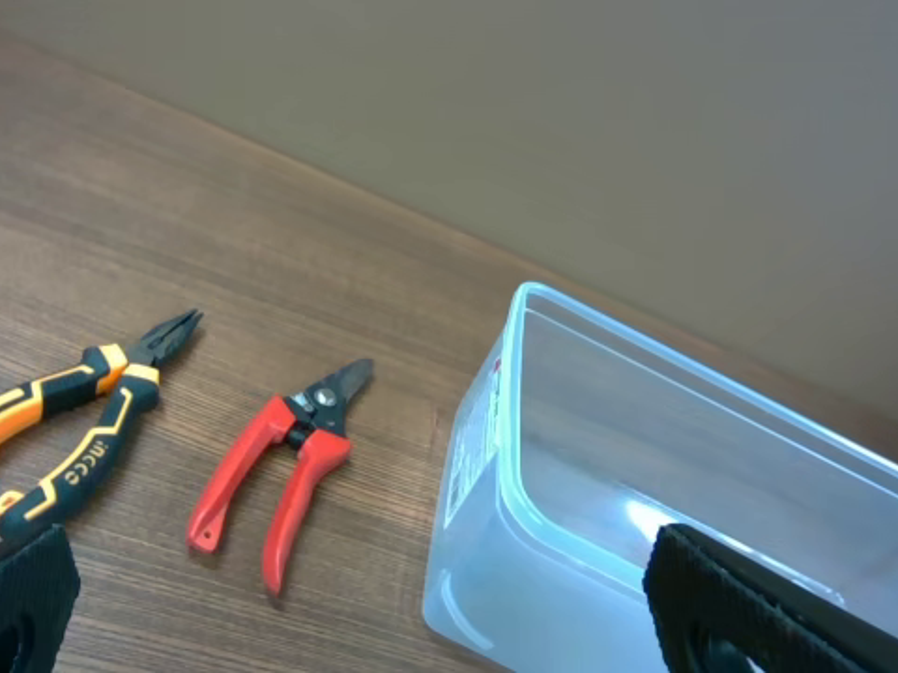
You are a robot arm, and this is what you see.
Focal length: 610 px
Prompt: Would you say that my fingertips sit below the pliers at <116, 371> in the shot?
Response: Yes.

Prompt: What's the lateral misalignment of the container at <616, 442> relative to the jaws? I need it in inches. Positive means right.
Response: 6.0

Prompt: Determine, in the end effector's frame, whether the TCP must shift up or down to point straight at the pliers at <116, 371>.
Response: down

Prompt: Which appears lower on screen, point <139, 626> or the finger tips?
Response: Point <139, 626>.

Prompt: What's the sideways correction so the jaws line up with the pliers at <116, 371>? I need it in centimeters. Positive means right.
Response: -11.9

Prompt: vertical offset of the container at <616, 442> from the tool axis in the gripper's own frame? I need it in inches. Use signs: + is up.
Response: -5.9

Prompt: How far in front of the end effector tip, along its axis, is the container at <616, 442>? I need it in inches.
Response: 9.3

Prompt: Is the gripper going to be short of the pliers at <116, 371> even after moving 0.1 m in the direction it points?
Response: Yes.

